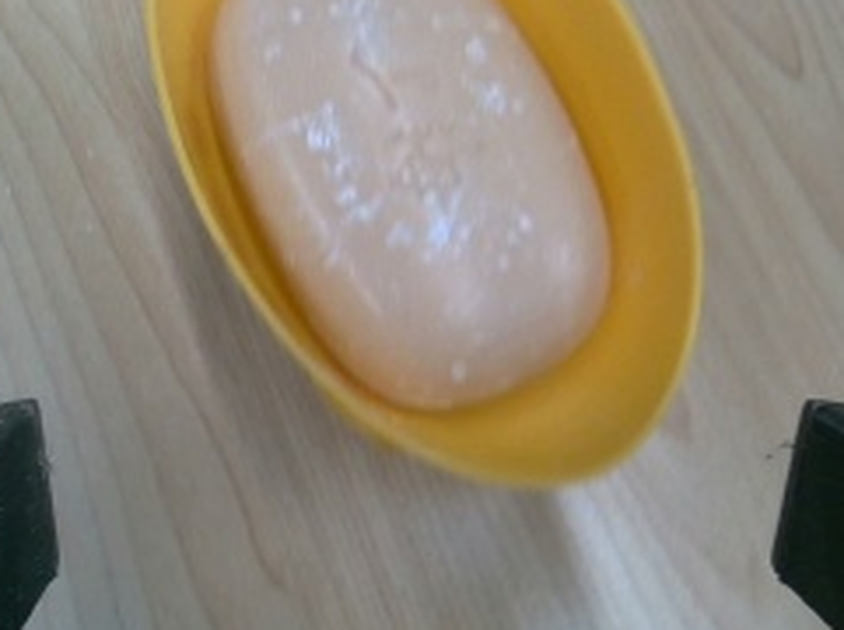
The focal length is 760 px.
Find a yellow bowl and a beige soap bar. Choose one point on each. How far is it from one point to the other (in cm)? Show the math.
Yellow bowl: at (558, 432), depth ≈ 12.4 cm
Beige soap bar: at (397, 127), depth ≈ 12.5 cm
Gap in the image plane ≈ 5.6 cm
Depth gap = 12.5 − 12.4 = 0.1 cm
Distance = √(gap in the image plane² + depth gap²) = √(5.6² + 0.1²) = 5.6 cm
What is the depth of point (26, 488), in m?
0.087
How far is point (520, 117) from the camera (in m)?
0.127
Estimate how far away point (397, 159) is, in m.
0.124
